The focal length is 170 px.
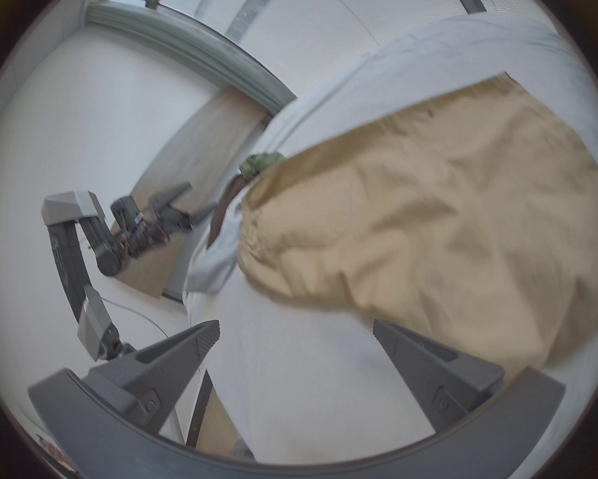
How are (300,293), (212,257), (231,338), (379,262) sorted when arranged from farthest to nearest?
(212,257) > (231,338) > (300,293) > (379,262)

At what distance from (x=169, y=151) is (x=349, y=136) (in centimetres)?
105.0

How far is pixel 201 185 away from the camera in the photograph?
0.86m

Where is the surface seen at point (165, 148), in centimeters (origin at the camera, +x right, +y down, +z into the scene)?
(-77.7, -52.7, 73.2)

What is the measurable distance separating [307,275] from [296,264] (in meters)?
0.02

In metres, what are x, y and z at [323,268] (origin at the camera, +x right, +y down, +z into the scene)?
(0.024, 0.028, 0.161)

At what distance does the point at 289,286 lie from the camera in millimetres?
188

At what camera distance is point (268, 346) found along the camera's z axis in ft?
0.63

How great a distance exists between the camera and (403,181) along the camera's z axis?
0.14 m

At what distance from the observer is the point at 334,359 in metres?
0.13

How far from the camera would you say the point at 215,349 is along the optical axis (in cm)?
28.5

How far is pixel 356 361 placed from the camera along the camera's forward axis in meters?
0.12

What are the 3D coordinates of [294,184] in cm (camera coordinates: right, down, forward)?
(-0.8, -9.2, 27.3)

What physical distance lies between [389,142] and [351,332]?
220 mm

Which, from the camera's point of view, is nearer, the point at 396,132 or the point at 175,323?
the point at 396,132

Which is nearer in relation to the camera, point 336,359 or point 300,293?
point 336,359

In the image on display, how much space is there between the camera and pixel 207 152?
0.88 m

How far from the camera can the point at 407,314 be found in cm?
9.6

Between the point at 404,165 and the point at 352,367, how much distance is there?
19.7 cm

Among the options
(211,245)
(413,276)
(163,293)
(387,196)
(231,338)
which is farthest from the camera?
(163,293)

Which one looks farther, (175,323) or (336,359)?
(175,323)

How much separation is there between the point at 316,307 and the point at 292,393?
0.321 feet

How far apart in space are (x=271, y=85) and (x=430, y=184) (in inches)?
53.54
